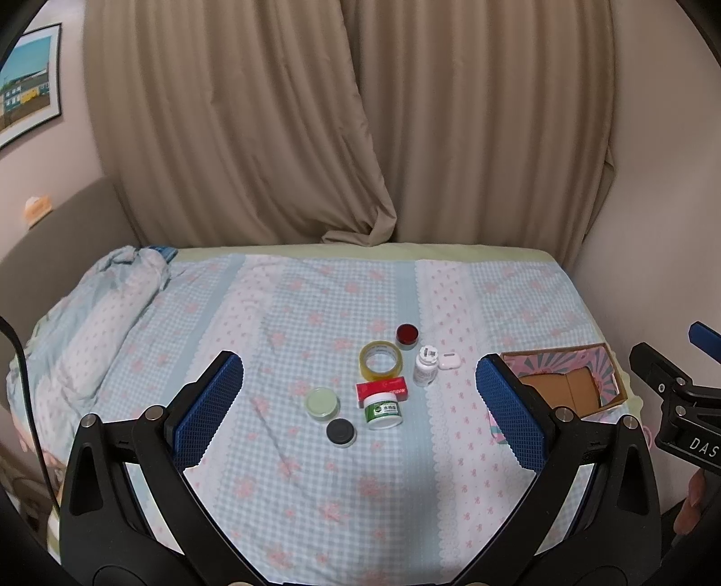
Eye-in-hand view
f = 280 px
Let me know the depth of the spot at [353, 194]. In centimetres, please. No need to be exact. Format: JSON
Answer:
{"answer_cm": 81}
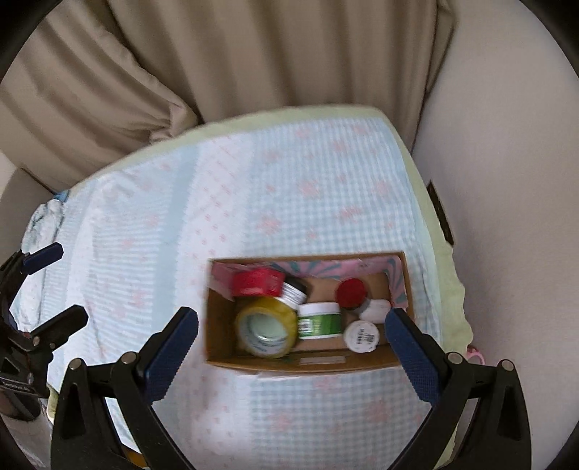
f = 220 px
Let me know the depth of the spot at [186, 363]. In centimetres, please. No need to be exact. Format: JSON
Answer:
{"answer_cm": 37}
